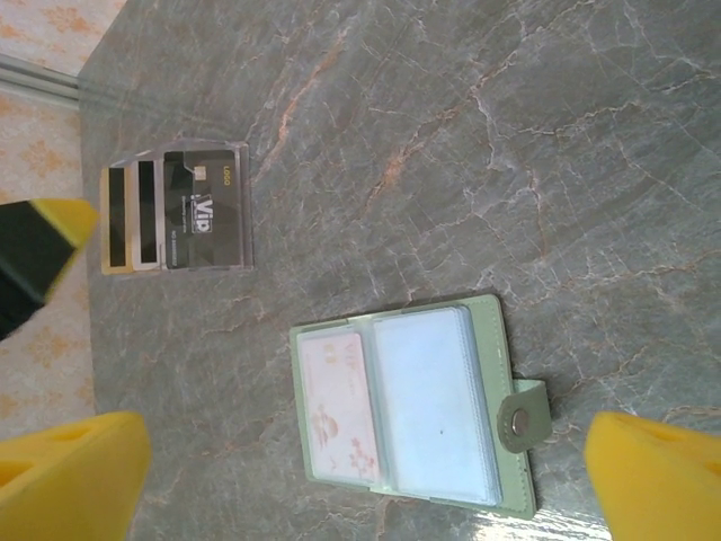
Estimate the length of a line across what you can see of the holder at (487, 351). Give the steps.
Real size ≈ 10.1 cm
Edge pixels: (410, 308), (434, 500)
Size in pixels = sqrt((434 - 410)^2 + (500 - 308)^2) = 193 px
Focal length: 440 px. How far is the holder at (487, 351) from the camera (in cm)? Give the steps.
Distance from the camera = focal length * real size / size in pixels = 440 * 10.1 / 193 = 23.0 cm
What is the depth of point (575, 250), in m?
0.19
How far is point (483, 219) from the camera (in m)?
0.22
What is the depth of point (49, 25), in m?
0.58
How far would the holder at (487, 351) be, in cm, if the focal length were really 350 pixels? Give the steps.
Distance from the camera = focal length * real size / size in pixels = 350 * 10.1 / 193 = 18.3 cm
